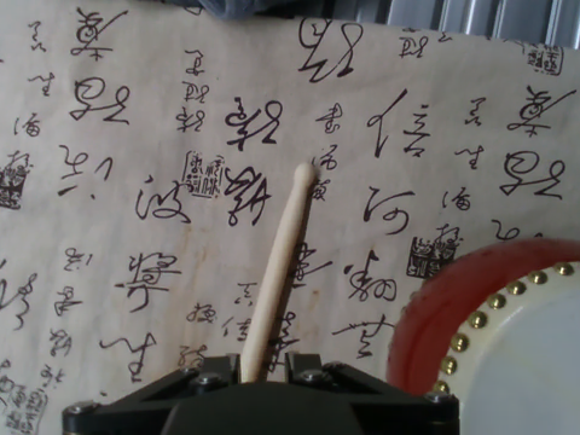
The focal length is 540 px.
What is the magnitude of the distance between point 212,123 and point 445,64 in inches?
6.53

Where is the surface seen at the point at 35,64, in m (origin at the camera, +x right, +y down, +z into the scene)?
(-0.177, -0.107, 0.376)

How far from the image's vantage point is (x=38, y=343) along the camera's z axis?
38.0 cm

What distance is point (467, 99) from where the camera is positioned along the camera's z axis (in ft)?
1.256

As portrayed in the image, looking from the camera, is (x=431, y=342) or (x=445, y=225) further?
(x=445, y=225)

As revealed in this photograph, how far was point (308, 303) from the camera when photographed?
389mm

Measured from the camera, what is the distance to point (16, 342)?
38.0cm

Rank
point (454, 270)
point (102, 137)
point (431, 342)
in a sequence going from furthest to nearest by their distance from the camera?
1. point (102, 137)
2. point (454, 270)
3. point (431, 342)

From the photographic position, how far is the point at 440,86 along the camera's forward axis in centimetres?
38.1

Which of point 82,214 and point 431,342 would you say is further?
point 82,214

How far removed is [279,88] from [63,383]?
256mm

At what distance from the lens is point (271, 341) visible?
1.272 feet

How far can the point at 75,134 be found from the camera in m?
0.378

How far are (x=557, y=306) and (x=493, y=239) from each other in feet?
0.379

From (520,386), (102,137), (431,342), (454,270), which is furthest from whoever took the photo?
(102,137)

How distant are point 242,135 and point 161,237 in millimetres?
92

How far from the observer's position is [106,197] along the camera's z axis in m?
0.379

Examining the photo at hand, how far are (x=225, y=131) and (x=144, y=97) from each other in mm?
61

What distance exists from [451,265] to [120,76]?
257 mm

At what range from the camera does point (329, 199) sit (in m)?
0.387

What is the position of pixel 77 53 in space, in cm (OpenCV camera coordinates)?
(-14.7, -11.3, 37.4)

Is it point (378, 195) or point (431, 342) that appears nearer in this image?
point (431, 342)

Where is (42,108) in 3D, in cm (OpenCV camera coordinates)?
(-17.3, -7.7, 37.8)
